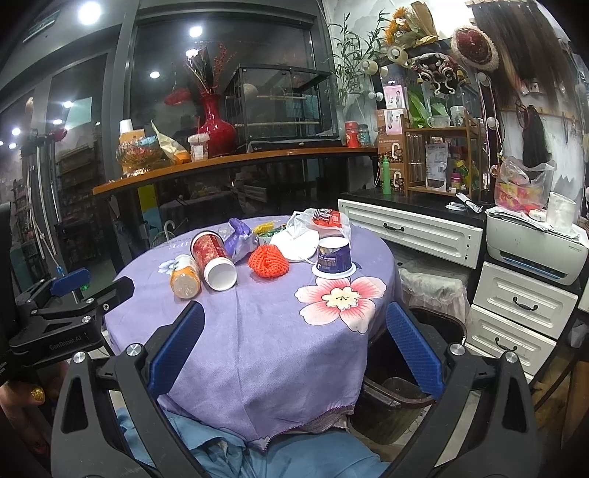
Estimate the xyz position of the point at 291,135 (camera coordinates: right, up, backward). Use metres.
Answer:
(-0.018, 0.556, -1.142)

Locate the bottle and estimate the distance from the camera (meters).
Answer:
[185, 277], 0.374 meters

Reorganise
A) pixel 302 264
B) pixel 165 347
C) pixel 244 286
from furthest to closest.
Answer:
pixel 302 264 > pixel 244 286 > pixel 165 347

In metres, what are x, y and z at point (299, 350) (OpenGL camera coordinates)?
(0.005, -0.143, -0.261)

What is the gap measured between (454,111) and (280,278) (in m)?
0.92

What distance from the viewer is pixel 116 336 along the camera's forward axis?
27.1cm

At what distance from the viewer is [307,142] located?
1.13 metres

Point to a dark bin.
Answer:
(405, 379)

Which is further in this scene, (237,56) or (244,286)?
(237,56)

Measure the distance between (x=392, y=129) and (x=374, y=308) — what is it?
1063mm

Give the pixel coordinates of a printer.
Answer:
(538, 250)

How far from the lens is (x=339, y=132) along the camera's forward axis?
125.6 centimetres

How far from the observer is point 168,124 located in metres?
1.32

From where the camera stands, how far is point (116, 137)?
87.9 centimetres

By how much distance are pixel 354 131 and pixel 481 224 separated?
0.88m

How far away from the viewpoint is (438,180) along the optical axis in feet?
2.78

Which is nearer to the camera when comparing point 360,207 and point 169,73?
point 360,207

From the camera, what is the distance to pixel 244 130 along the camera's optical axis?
3.383ft

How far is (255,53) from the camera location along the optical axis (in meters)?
1.25

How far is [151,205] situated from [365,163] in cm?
157.4
